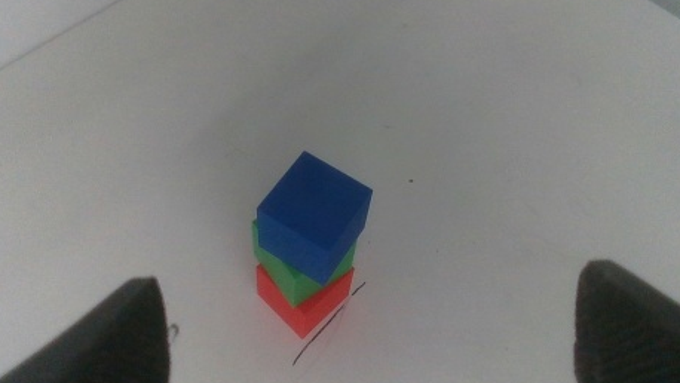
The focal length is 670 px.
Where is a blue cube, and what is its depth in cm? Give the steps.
Position in the image: (312, 210)
Endpoints: (284, 260), (339, 172)
Apparent span = √((339 − 284)² + (260 − 172)²) = 104 px
Real span ≈ 6.5 cm
Distance = focal length × real span / apparent span = 670 × 6.5 / 104 = 41.9 cm
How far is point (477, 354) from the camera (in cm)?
50.7
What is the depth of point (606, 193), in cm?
59.8
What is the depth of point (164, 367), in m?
0.117
